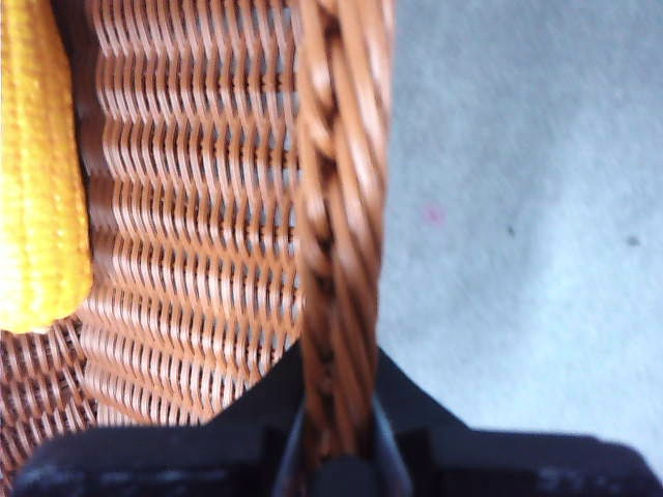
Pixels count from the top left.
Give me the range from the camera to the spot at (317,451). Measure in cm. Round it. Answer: The spot at (317,451) sits 9 cm from the camera.
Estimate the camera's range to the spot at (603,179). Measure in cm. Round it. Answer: The distance from the camera to the spot at (603,179) is 21 cm.
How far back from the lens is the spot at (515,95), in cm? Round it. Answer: Measured from the camera, the spot at (515,95) is 21 cm away.
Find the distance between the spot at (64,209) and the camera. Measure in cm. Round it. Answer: From the look of it, the spot at (64,209) is 19 cm from the camera.
